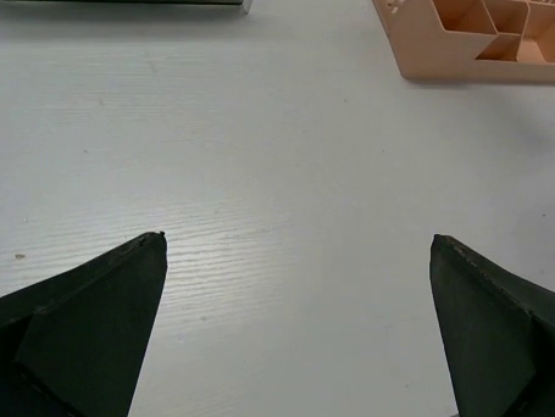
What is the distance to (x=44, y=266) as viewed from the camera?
0.382 metres

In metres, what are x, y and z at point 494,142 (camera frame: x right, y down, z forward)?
(0.277, -0.085, 0.588)

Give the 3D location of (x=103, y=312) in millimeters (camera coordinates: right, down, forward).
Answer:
(-39, 23, 111)

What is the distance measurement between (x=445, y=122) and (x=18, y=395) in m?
0.568

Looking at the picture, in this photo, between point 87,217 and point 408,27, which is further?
point 408,27

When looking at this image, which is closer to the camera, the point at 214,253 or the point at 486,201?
the point at 214,253

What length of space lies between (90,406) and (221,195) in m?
0.344

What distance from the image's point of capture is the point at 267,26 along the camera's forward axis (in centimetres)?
54.2

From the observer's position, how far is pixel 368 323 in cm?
44.2

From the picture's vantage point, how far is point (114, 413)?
0.388 feet

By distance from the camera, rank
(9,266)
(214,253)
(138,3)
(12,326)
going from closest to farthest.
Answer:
(12,326) < (9,266) < (214,253) < (138,3)

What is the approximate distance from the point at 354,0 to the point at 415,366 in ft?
1.472

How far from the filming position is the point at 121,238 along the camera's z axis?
16.00 inches

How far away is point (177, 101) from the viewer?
0.470 metres

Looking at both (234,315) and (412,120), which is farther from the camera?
(412,120)

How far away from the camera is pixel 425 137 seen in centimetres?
55.2

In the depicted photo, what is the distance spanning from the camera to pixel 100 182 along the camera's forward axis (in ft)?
1.374

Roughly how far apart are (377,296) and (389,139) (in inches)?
7.21

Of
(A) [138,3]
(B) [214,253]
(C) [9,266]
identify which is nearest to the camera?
(C) [9,266]

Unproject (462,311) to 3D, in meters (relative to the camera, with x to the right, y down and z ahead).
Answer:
(0.045, 0.025, 0.113)

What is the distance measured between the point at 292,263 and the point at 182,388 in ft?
0.453

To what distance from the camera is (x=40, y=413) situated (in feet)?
0.291
